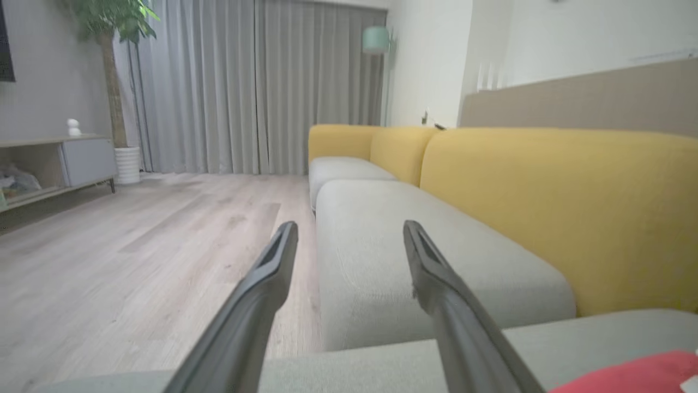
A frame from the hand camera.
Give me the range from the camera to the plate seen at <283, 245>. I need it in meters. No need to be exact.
I can't answer that: there isn't a plate in the photo.

